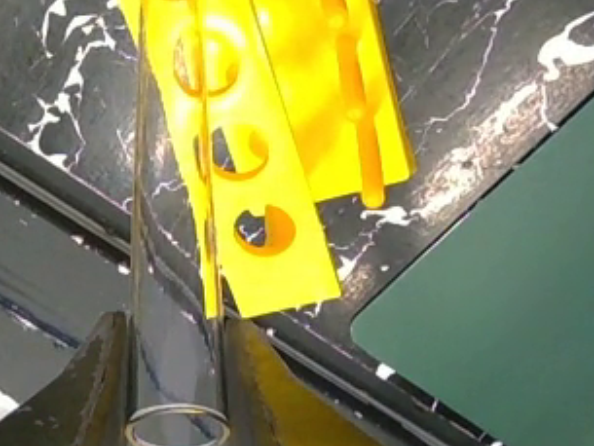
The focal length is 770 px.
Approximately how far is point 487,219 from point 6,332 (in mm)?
256

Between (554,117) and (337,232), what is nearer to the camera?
(554,117)

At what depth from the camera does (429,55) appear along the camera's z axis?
33.4 centimetres

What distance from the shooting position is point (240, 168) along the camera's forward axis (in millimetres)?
261

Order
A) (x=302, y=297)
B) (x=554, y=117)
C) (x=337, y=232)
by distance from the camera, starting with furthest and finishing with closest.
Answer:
(x=337, y=232), (x=554, y=117), (x=302, y=297)

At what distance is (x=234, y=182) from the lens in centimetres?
25.9

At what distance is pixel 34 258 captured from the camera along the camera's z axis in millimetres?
380

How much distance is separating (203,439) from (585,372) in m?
0.342

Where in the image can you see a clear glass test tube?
(172, 180)

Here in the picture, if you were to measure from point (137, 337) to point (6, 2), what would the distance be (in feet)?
0.798

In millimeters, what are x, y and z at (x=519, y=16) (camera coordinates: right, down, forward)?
(89, -84, 327)

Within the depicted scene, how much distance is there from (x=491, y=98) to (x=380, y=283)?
10.6 centimetres

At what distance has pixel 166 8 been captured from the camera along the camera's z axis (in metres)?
0.201

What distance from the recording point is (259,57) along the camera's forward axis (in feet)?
0.776

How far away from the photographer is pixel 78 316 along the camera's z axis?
1.308 ft

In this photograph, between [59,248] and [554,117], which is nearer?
[554,117]

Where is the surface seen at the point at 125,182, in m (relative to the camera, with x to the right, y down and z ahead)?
(-0.083, -0.020, 0.361)

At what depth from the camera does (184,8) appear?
0.204m
